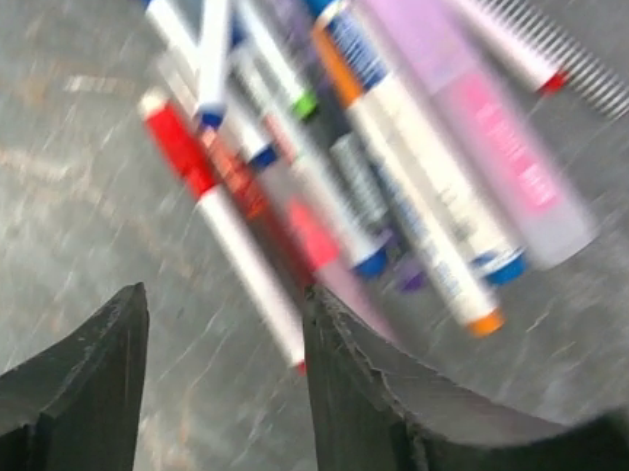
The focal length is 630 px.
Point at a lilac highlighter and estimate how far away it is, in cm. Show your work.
Location: (428, 50)
Edge pixels: (449, 130), (506, 92)
Size in the image = sqrt((506 - 449)**2 + (130 - 92)**2) = 69 px
Actual size ~ 2.3 cm
Distance = focal length * actual size / size in the image = 630 * 2.3 / 69 = 21.0 cm
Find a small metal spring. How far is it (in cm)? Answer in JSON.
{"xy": [596, 83], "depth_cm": 22.7}
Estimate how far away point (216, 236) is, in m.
0.227
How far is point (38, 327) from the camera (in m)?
0.227
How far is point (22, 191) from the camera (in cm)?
23.0
